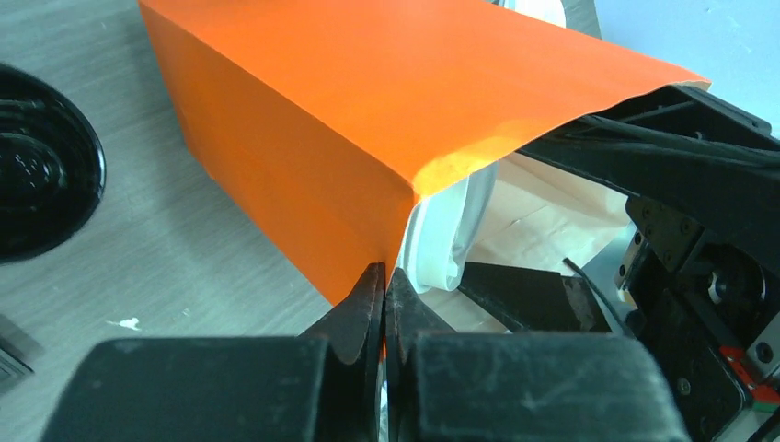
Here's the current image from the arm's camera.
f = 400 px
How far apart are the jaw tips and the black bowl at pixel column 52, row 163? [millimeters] around 241mm
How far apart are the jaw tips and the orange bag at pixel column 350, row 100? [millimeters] around 62mm
